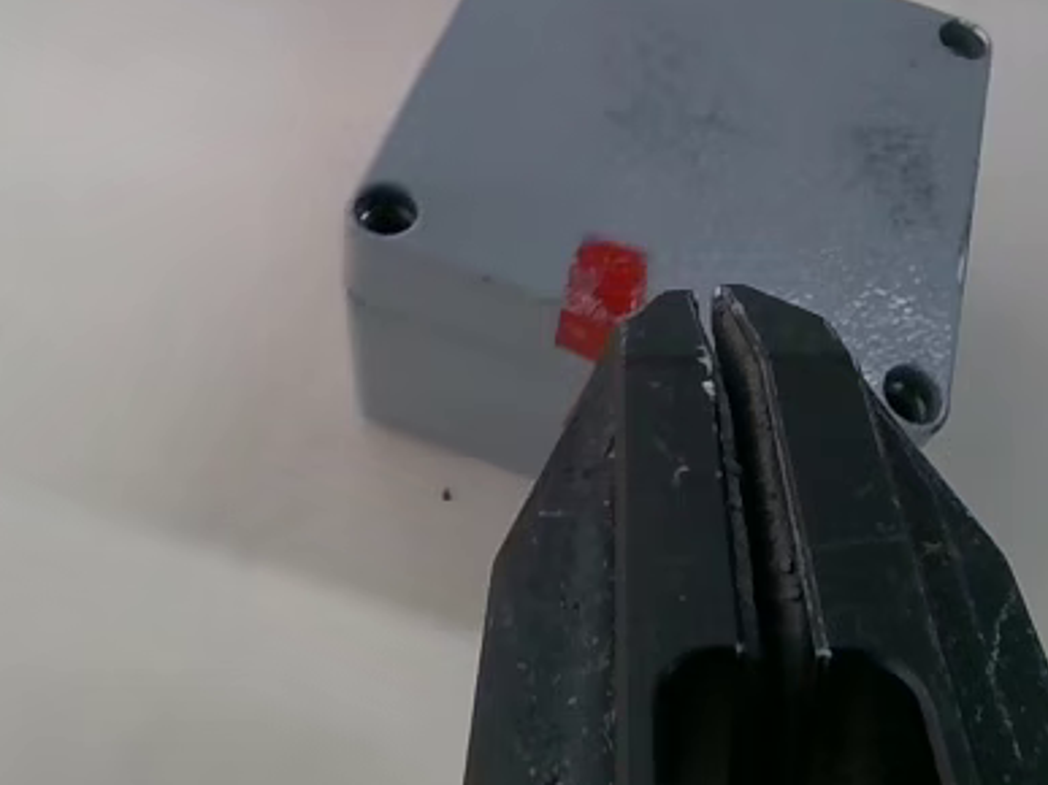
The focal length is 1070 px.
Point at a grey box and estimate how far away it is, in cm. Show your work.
Pixel: (691, 98)
Edges: (393, 124), (956, 320)
Size in the image = √((956 − 393)² + (320 − 124)²) = 596 px
True size ≈ 7.8 cm
Distance = focal length × true size / size in the image = 1070 × 7.8 / 596 = 14.0 cm
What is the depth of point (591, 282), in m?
0.131
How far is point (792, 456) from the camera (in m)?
0.068
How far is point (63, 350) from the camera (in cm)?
17.0
